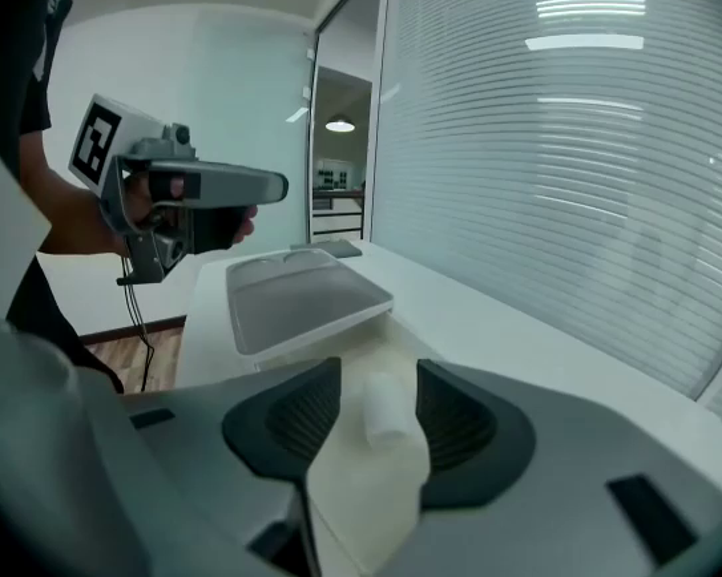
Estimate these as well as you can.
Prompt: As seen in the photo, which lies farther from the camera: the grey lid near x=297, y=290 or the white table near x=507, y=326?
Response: Farther: the white table

